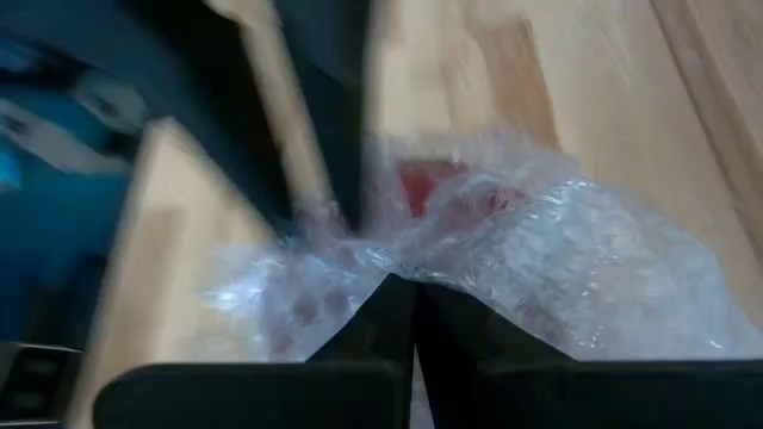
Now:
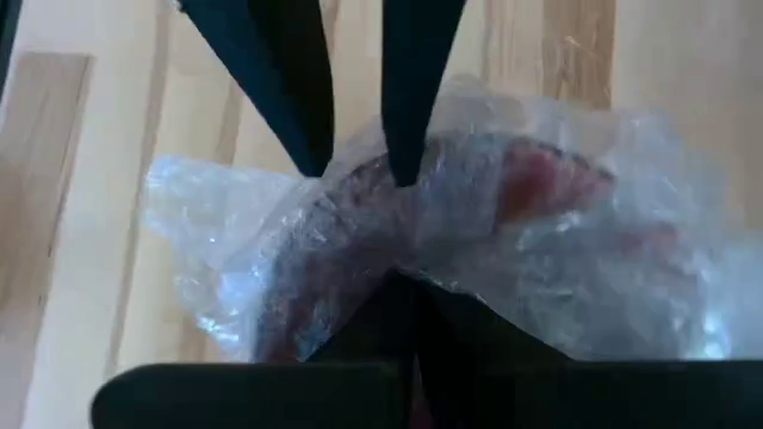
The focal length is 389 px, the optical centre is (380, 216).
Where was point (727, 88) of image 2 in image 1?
[655, 144]
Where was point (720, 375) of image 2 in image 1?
on the gripper
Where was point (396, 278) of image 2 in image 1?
on the gripper
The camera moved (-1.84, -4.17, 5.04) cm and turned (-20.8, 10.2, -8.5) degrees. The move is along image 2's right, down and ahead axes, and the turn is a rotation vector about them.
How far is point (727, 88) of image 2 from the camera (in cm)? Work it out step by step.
Match in image 1: (655, 144)
Lens distortion: small
Without the rotation = (655, 144) rotated by (20.8, -10.2, 8.5) degrees = (604, 38)
Parallax in x = 604 − 727 = -123 px
Pixels from centre = 604 − 380 = 224 px
Depth = (focal length × move right − pixels from centre × move ahead) ÷ parallax = (389 × (-1.84) − 224 × 5.04) ÷ (-123) = (-715.76 − 1128.96) ÷ (-123) = -1844.72 ÷ (-123) = 15.0 cm
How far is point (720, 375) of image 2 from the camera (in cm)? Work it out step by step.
Match in image 1: it moves with the camera, so can't triangulate
Estimated depth ≈ 3.5 cm
